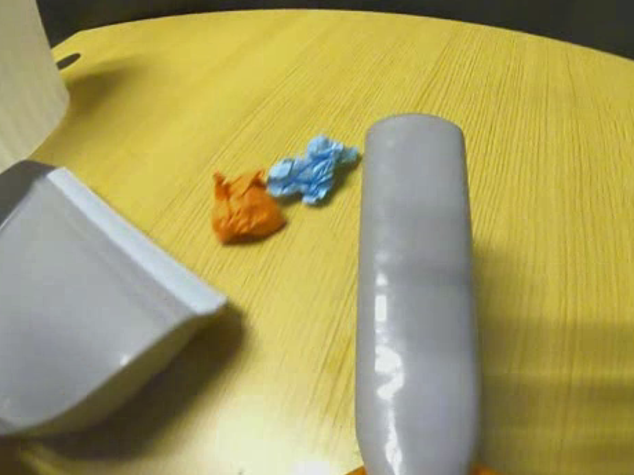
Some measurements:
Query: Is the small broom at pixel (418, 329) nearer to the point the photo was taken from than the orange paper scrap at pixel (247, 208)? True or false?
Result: true
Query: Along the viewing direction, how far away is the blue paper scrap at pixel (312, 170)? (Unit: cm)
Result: about 28.3 centimetres
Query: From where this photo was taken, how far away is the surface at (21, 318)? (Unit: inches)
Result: about 10.1 inches
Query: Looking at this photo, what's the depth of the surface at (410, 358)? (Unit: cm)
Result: about 11.4 centimetres
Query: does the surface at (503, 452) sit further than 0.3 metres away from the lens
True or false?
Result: false
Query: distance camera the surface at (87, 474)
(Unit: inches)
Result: about 7.4 inches
